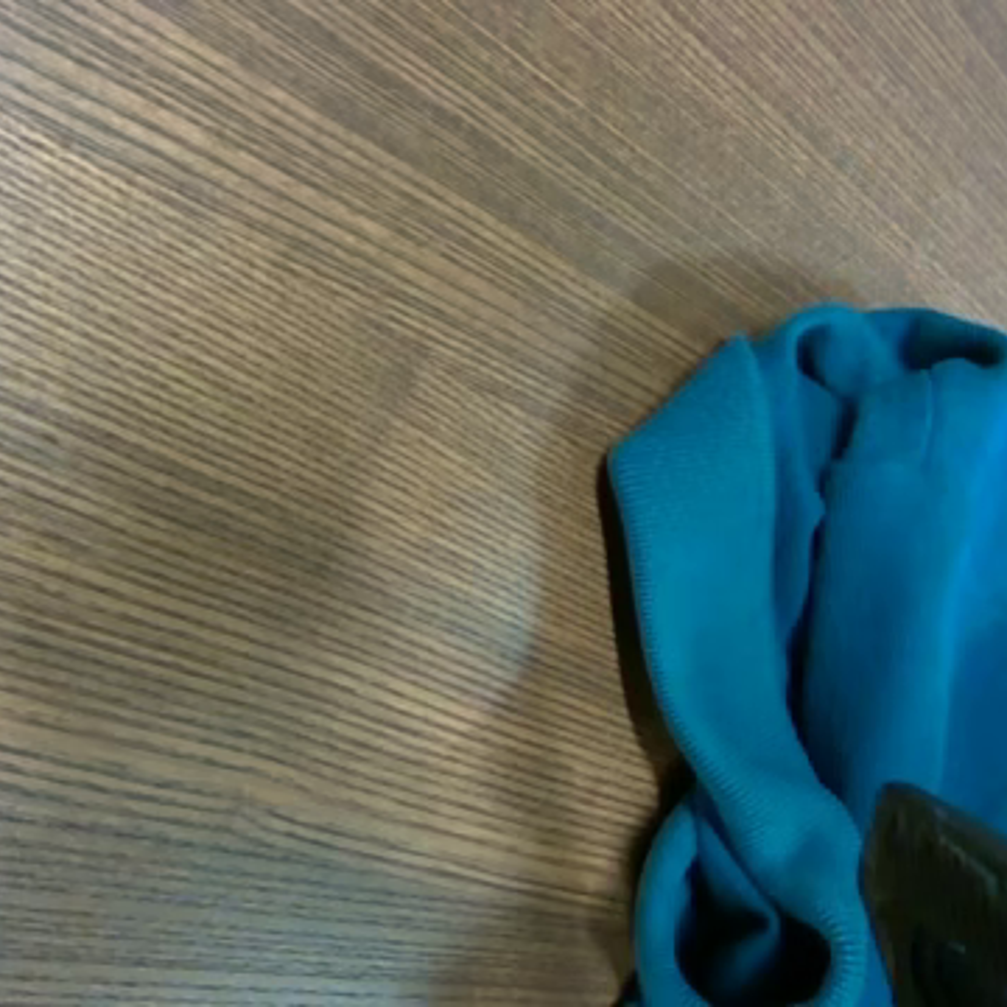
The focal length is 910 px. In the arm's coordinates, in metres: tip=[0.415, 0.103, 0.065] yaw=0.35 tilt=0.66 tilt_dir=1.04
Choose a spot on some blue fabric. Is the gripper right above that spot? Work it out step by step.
Blue fabric: pixel (885, 647)
Spot straight below the gripper: (195, 669)
Offset right in the picture ≈ 0.145 m
Offset up in the picture ≈ -0.003 m
Picture right, in the arm's axes = (cos(yaw), sin(yaw)) = (cos(0.35), sin(0.35)) = (0.939, 0.343)
Picture up, in the arm's axes = (-sin(yaw), cos(yaw)) = (-0.343, 0.939)
Move = offset right × picture right + offset up × picture up = 0.145 × (0.939, 0.343) + (-0.003) × (-0.343, 0.939) = (0.137, 0.047) m
Target = tip + move = (0.415, 0.103) + (0.137, 0.047) = (0.552, 0.150) m
Distance to move = √(0.137² + 0.047²) = 0.145 m
Lined up (within 0.02 m)? 0.145 ≥ 0.02, so no
